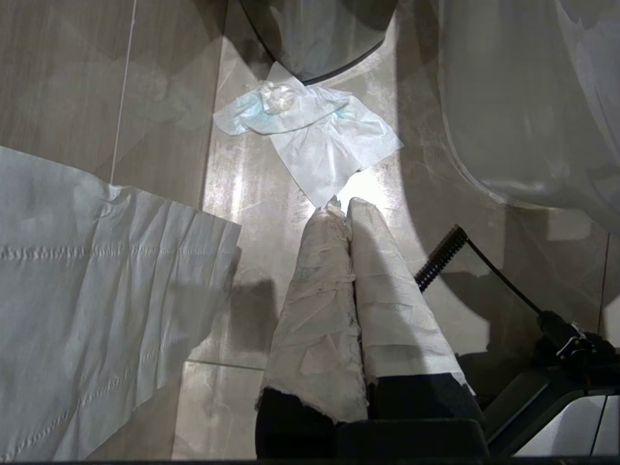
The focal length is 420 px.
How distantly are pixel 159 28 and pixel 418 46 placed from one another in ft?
1.33

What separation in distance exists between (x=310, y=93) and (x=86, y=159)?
37.9 cm

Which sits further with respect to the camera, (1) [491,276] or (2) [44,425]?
(1) [491,276]

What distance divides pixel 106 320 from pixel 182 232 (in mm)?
75

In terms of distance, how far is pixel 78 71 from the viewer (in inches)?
11.51

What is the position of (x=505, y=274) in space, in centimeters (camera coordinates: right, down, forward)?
(29.1, 6.2, 62.7)

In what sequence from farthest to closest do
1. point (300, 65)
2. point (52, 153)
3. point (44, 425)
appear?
point (300, 65) > point (52, 153) > point (44, 425)

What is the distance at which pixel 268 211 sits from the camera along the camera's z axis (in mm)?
629

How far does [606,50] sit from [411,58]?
43.1cm

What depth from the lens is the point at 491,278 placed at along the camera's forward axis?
62.8 cm

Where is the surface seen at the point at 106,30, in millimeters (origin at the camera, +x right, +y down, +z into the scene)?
(-158, -157, 320)

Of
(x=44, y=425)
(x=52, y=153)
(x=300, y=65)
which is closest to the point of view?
(x=44, y=425)

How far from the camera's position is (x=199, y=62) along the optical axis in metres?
0.55

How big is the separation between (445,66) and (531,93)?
241 millimetres

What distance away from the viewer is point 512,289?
0.59 m

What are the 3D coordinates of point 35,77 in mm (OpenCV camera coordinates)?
(-168, -95, 251)

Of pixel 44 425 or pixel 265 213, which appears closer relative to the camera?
pixel 44 425

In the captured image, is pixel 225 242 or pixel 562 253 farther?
pixel 562 253

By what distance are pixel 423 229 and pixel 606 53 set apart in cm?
39.5

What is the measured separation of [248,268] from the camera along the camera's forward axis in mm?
620

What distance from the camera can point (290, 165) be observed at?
0.63 meters

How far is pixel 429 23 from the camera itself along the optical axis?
2.143ft

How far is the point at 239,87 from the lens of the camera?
25.16 inches
